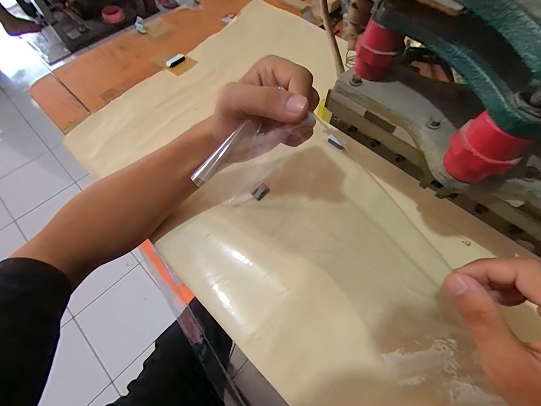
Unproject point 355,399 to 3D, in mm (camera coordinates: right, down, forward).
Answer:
(76, 177, 225)

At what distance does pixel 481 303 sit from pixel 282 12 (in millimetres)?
534

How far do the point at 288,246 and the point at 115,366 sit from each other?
41.47 inches

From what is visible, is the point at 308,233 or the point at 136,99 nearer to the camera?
the point at 308,233

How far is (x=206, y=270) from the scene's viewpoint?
283 millimetres

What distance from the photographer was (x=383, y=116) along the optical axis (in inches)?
9.05

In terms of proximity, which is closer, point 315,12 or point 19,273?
point 19,273

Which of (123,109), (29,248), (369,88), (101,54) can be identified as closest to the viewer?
(369,88)

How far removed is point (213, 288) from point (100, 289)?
1097 mm

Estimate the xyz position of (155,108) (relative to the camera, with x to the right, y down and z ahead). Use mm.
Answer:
(-186, -153, 404)

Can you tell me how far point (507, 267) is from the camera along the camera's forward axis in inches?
6.33

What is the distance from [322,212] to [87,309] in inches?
47.29

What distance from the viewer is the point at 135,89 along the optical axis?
0.424 m

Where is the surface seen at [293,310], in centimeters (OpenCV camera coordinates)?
(2.4, 11.2, 26.2)

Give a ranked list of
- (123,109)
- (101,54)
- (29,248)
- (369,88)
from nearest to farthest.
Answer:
(369,88), (29,248), (123,109), (101,54)

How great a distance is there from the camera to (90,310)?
1.050 m

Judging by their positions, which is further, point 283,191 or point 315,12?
point 315,12

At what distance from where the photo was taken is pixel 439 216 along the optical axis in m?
0.309

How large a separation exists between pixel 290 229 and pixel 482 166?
188mm

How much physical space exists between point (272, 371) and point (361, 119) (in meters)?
0.261

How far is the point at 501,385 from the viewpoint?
151 mm

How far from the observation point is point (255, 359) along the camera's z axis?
0.246 m

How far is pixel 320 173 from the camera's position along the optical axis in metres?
0.332
